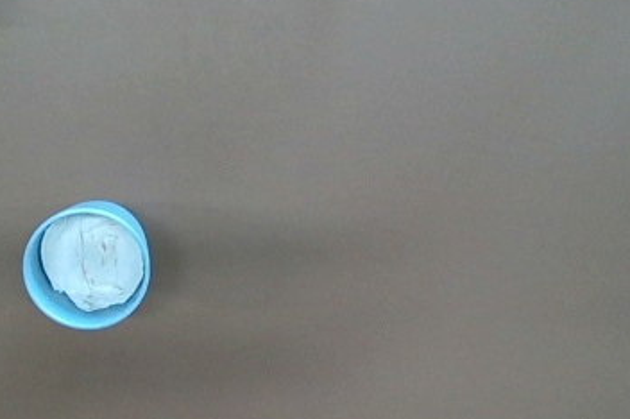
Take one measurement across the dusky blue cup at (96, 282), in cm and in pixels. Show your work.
Real size: about 8.3 cm
Endpoints: (61, 211), (117, 323)
Size in pixels = sqrt((117 - 61)^2 + (323 - 211)^2) = 125 px
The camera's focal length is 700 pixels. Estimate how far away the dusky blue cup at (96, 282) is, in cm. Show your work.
Depth = focal length * real size / size in pixels = 700 * 8.3 / 125 = 46.5 cm
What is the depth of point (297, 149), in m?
0.527
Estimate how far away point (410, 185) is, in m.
0.539
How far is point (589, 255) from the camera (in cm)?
56.3
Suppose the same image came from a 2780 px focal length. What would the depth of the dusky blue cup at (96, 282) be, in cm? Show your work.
Depth = focal length * real size / size in pixels = 2780 * 8.3 / 125 = 184.6 cm
